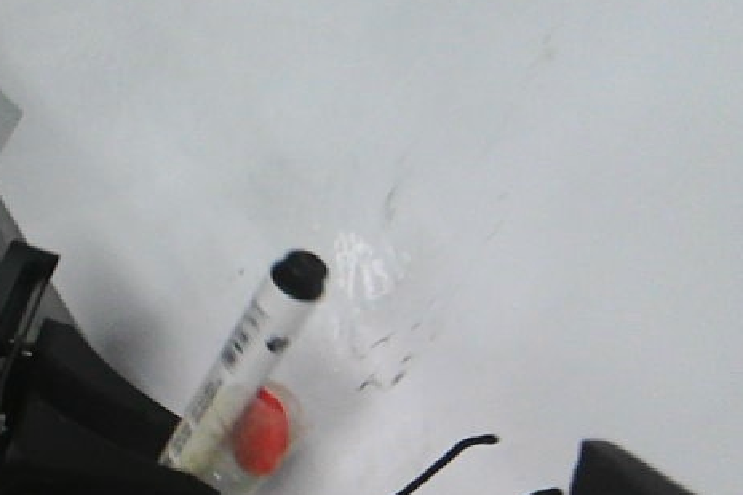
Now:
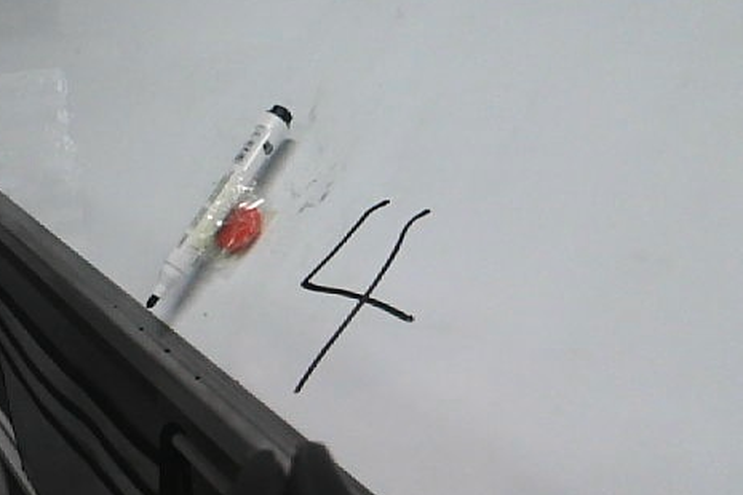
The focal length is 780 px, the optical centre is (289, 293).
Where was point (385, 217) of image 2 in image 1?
[488, 467]
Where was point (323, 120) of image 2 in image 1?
[405, 227]
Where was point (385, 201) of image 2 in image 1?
[490, 438]
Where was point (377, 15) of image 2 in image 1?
[505, 49]
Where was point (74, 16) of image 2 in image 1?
out of view
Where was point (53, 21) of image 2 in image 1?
out of view
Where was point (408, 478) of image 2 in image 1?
out of view
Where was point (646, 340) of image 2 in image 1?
out of view
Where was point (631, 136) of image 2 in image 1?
out of view
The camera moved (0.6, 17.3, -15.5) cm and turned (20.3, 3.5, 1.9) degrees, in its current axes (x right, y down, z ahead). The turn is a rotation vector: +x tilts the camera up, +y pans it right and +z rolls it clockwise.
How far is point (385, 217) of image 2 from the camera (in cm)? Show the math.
Same point in image 1: (488, 467)
Lens distortion: small
Without the rotation = (488, 467) rotated by (-20.3, -3.5, -1.9) degrees = (476, 784)
Disparity in y = 784 − 217 = 567 px
Pixels from centre = 784 − 293 = 491 px
Depth = (focal length × move down − pixels from centre × move ahead) ÷ disparity = (780 × 17.3 − 491 × (-15.5)) ÷ 567 = (13494 − (-7610.5)) ÷ 567 = 21104.5 ÷ 567 = 37.2 cm
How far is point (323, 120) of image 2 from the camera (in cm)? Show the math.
Same point in image 1: (405, 227)
Lens distortion: small
Without the rotation = (405, 227) rotated by (-20.3, -3.5, -1.9) degrees = (362, 505)
Disparity in y = 505 − 120 = 385 px
Pixels from centre = 505 − 293 = 212 px
Depth = (focal length × move down − pixels from centre × move ahead) ÷ disparity = (780 × 17.3 − 212 × (-15.5)) ÷ 385 = (13494 − (-3286)) ÷ 385 = 16780 ÷ 385 = 43.6 cm
